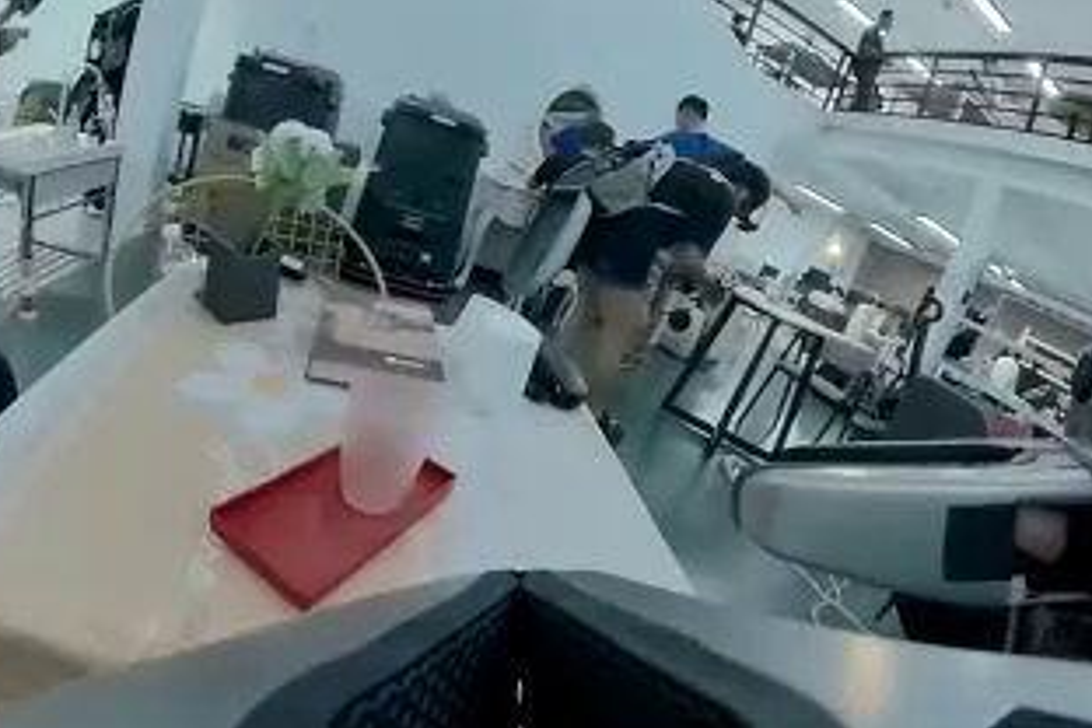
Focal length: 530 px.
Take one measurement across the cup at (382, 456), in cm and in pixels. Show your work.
Physical size ≈ 11.7 cm
Edges: (374, 514), (395, 375)
Size in the image = √((395 − 374)² + (514 − 375)²) = 141 px
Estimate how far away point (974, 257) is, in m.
3.559
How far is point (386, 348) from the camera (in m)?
0.644
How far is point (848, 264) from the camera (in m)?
4.991
